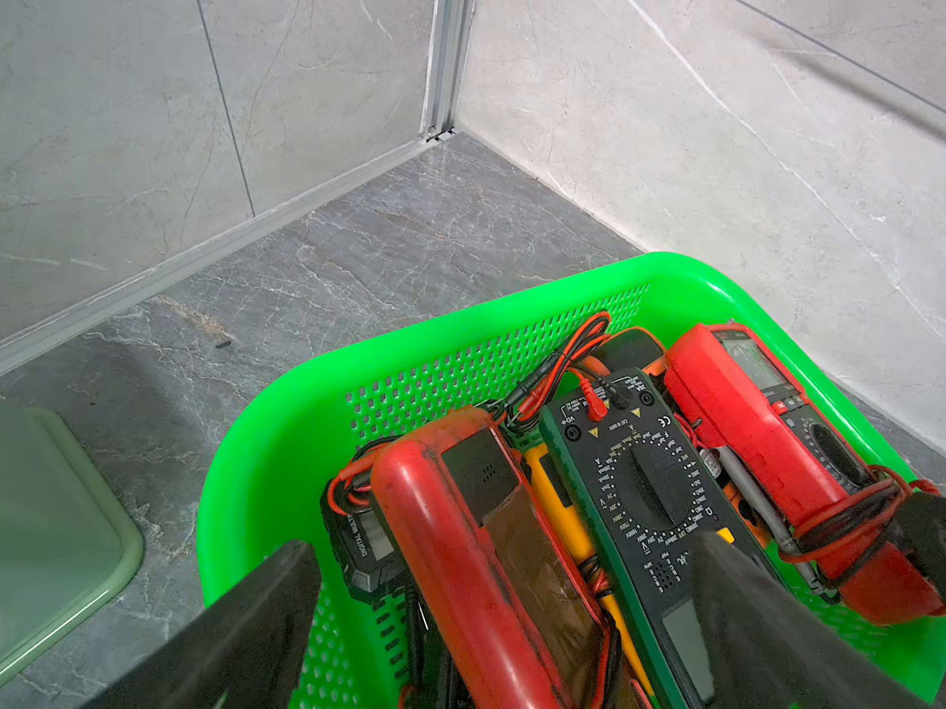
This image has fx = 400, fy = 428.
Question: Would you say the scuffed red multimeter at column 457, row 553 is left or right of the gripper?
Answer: Left.

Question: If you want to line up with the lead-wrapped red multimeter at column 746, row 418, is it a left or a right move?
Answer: Right.

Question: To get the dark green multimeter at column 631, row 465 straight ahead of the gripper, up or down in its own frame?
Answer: Down.

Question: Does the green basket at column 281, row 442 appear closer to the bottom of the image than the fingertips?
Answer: No.

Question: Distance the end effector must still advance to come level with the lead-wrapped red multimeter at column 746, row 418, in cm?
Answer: ~13.7 cm.

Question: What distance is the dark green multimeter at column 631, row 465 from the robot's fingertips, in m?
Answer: ~0.155 m.

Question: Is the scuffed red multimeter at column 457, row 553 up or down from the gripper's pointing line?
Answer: Down.

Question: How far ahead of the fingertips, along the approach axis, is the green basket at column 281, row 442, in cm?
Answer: ~7.9 cm.

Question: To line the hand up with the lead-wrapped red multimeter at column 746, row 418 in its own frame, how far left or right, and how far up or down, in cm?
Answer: Right by 15.1 cm, down by 6.5 cm.

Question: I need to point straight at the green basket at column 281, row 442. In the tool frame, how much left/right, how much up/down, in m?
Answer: Left by 0.101 m, down by 0.033 m.

